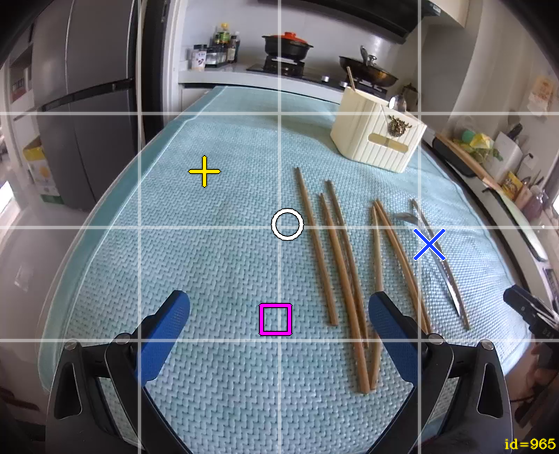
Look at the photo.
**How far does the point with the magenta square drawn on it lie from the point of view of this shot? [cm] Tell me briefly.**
15.9 centimetres or so.

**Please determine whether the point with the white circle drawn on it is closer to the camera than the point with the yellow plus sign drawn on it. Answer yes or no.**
Yes.

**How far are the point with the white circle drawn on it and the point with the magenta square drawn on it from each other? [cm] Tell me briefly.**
That's roughly 10.8 centimetres.

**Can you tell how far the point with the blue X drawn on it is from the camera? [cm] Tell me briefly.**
Depth: 25.9 centimetres.

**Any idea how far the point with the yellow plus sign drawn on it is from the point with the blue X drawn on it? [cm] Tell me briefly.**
That's roughly 33.6 centimetres.

